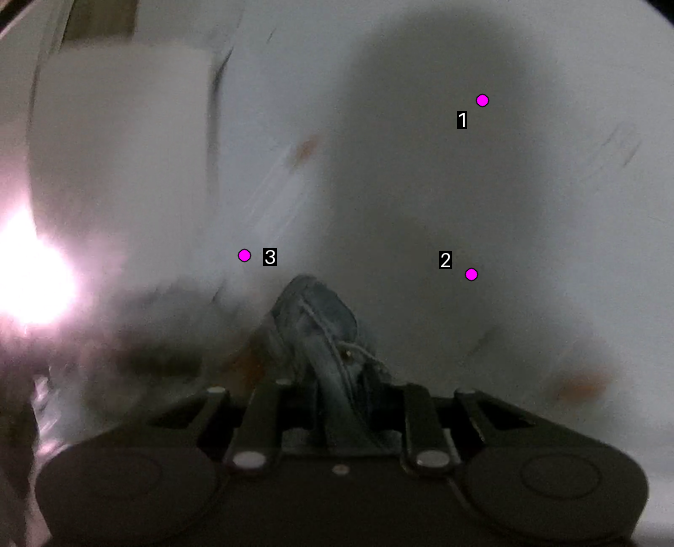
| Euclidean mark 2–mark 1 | 15 cm |
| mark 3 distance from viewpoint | 43 cm |
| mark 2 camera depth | 25 cm |
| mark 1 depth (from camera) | 21 cm |
